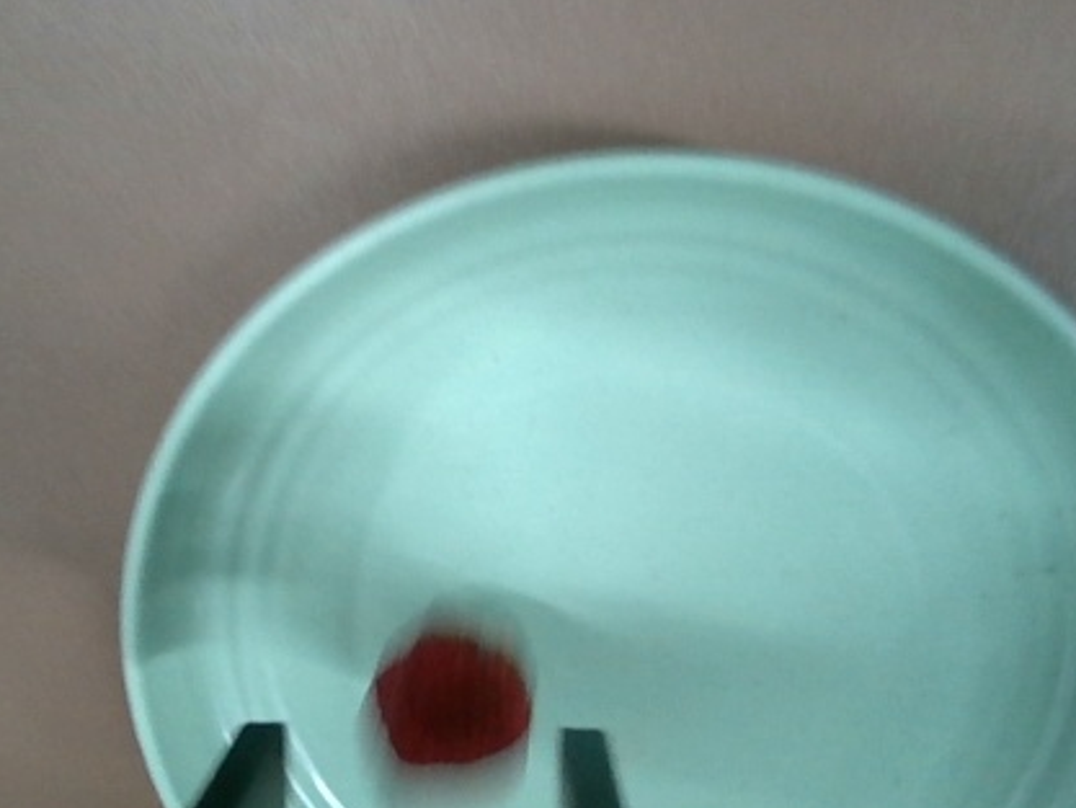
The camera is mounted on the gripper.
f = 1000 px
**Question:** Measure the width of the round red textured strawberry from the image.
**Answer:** ~30 mm.

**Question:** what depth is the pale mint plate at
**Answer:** ~192 mm.

